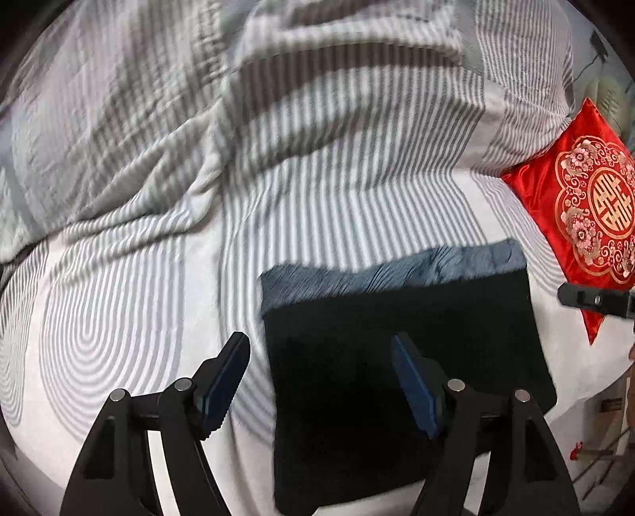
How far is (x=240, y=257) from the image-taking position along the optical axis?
29.2 centimetres

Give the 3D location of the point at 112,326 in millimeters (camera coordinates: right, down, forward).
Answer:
(-258, 69, 219)

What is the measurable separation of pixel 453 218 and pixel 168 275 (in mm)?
400

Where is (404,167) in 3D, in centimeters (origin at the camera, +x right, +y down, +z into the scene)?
(12.5, -15.2, 32.4)

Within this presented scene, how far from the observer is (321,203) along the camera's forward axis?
1.032 ft

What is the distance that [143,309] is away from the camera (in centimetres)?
24.0

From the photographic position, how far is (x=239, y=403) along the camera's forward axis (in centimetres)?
22.1

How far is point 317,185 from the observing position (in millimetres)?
313

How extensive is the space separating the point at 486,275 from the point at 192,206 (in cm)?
35.0

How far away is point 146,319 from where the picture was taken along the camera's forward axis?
235 millimetres

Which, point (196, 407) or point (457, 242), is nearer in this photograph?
point (196, 407)

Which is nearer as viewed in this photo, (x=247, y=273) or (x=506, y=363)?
(x=506, y=363)

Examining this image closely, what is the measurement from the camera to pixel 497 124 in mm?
273

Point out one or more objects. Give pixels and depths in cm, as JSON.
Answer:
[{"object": "rumpled striped duvet", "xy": [278, 79], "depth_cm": 21.0}, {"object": "blue-grey patterned waistband", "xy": [397, 274], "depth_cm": 18.9}]

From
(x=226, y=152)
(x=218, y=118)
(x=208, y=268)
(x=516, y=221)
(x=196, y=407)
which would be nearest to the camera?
(x=196, y=407)

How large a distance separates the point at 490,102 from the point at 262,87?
0.34 meters

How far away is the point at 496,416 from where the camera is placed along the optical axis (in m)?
0.06

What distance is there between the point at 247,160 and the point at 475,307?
0.979ft
